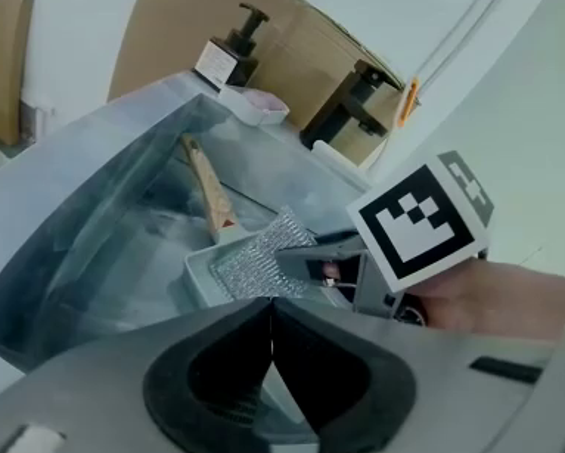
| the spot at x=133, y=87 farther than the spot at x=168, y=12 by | 101 mm |
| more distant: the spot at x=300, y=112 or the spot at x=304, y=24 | The spot at x=300, y=112 |
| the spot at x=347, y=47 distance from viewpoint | 326 mm |
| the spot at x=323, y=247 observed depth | 206 mm |
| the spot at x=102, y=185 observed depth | 135 mm |
